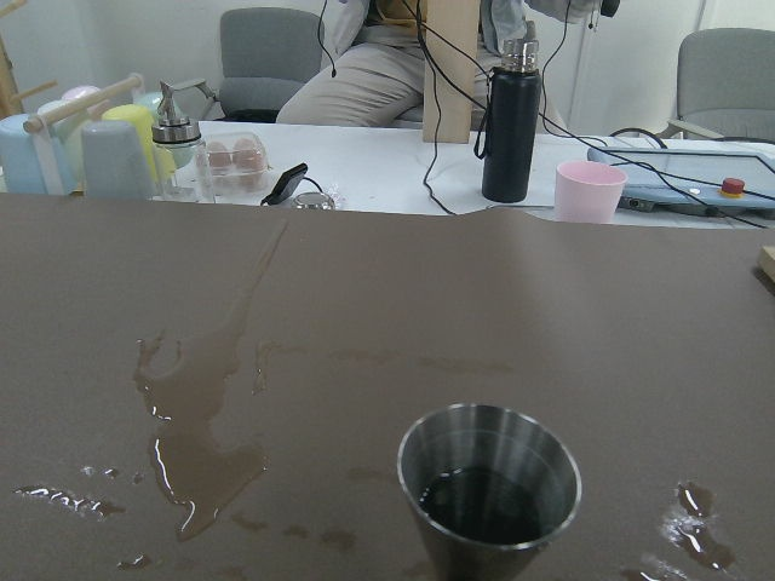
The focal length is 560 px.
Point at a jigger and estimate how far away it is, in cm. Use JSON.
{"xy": [491, 490], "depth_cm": 16.8}
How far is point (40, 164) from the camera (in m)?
0.623
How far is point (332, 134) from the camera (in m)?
1.165
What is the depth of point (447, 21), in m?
1.021
